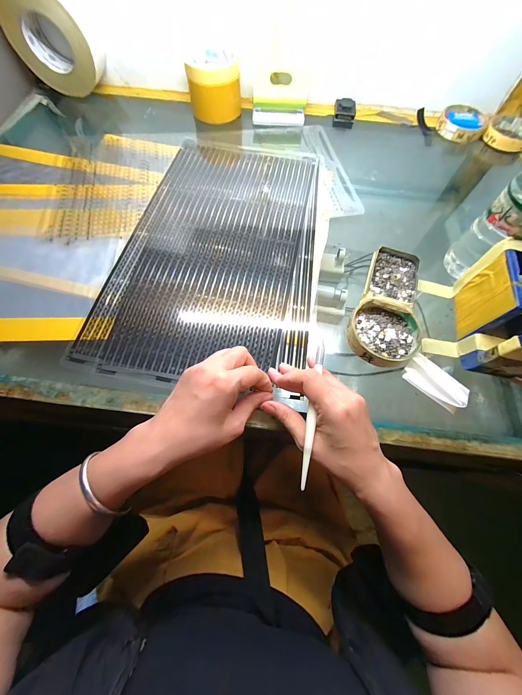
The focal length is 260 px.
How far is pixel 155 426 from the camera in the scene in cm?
22.5

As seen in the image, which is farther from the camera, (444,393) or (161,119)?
(161,119)

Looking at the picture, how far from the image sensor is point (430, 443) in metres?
0.281

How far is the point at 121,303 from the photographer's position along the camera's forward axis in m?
0.329

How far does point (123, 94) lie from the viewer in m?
0.551

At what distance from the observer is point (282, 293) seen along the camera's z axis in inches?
13.34

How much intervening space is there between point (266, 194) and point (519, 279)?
0.344m

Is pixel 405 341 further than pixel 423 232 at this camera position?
No

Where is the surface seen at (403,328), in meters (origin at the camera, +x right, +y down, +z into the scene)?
(0.176, -0.024, 0.322)

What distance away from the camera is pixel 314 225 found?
389 millimetres

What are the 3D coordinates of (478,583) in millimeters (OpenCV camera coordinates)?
(201, 218, 240)

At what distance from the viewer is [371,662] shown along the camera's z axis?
212 millimetres

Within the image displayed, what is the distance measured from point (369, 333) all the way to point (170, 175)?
0.403 meters

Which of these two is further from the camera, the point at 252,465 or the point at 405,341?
the point at 252,465

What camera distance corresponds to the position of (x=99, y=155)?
465 millimetres

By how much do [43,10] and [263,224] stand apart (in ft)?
1.728

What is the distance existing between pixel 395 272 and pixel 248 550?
0.425 m

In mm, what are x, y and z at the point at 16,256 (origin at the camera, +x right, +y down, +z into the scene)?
(-345, -130, 368)

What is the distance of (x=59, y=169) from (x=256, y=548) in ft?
2.156

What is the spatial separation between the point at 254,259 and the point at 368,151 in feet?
1.569

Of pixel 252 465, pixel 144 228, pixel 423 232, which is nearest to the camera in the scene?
pixel 144 228

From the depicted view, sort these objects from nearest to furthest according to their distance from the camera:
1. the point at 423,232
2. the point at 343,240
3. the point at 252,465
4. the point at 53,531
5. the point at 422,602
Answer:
1. the point at 53,531
2. the point at 422,602
3. the point at 252,465
4. the point at 343,240
5. the point at 423,232

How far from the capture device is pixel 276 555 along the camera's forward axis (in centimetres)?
36.4
